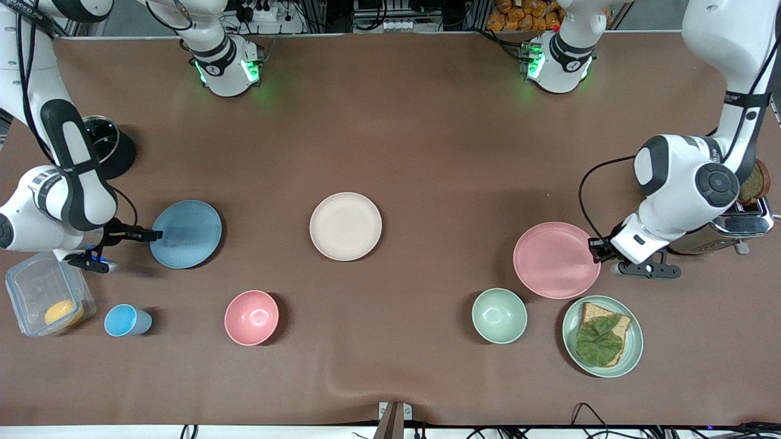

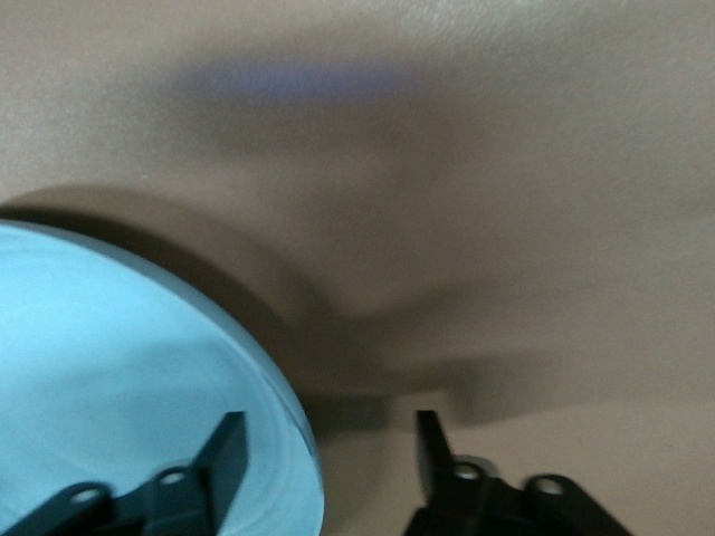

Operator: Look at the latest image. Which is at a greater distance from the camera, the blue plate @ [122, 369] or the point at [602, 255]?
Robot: The blue plate @ [122, 369] is the more distant one.
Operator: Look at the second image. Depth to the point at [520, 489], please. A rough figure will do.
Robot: It's 11 centimetres away.
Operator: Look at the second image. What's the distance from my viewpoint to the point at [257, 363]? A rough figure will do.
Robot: 14 centimetres.
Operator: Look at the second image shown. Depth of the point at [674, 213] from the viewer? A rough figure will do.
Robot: 13 centimetres from the camera.
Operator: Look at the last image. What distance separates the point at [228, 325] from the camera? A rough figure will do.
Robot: Depth: 14 centimetres.
